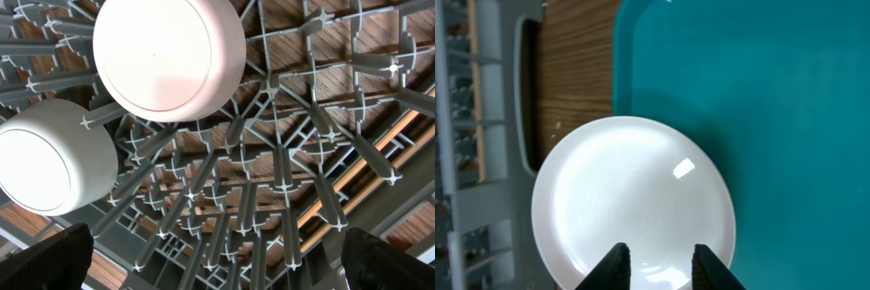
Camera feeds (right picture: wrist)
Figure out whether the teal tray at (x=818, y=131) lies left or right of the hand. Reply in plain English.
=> The teal tray at (x=818, y=131) lies to the gripper's right.
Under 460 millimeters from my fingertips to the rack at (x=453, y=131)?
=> Yes.
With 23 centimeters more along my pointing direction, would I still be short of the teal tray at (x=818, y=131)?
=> No.
